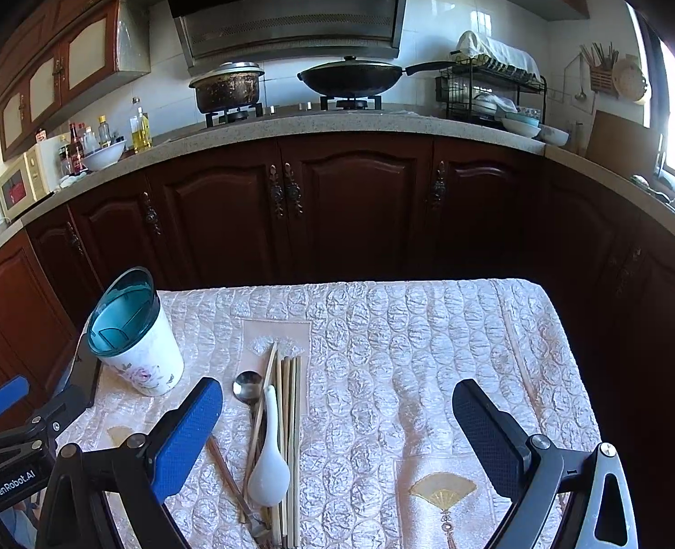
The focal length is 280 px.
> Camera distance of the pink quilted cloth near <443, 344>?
The camera is 349 mm from the pink quilted cloth near <443, 344>.
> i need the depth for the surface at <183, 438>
About 70 mm from the camera.
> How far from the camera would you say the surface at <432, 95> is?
The surface at <432, 95> sits about 1039 mm away.
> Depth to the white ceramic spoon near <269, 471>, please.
Approximately 209 mm.
